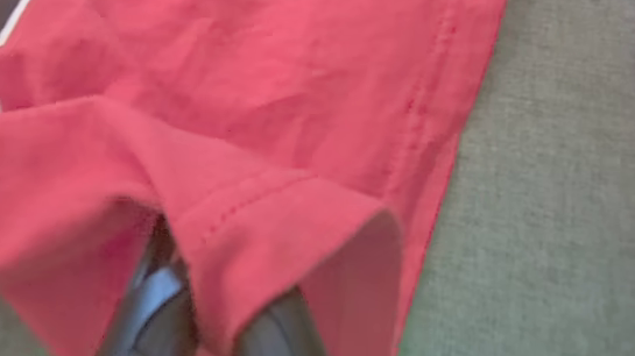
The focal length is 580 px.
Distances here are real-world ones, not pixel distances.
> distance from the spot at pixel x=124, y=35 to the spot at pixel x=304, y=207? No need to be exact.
11 cm
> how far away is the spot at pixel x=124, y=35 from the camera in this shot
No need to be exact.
17 cm
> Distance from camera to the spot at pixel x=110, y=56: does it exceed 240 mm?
no
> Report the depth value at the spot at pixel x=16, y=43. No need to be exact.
16 cm
